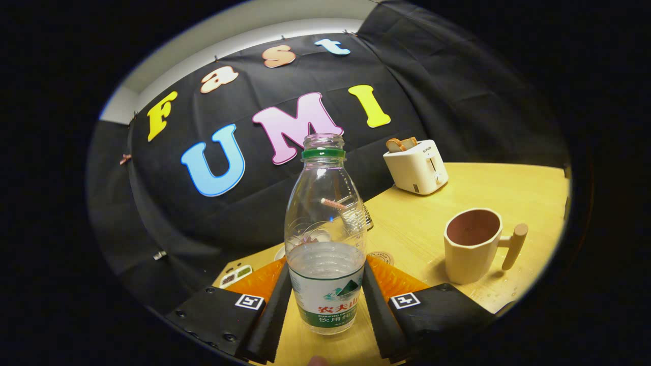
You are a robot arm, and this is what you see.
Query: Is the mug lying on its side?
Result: No, the mug is standing upright.
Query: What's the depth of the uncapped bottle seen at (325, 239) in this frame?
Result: The camera is 99 millimetres from the uncapped bottle seen at (325, 239).
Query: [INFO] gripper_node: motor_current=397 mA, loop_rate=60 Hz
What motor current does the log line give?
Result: The log line gives a motor current of 397 mA.
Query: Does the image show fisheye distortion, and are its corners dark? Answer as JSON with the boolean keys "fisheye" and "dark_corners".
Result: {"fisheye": true, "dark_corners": true}
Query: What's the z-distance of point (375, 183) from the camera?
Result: About 764 millimetres.
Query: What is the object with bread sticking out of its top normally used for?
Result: Toasting bread
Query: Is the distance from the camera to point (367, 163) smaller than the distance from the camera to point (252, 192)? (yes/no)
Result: no
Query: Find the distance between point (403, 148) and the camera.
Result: Looks like 484 millimetres.
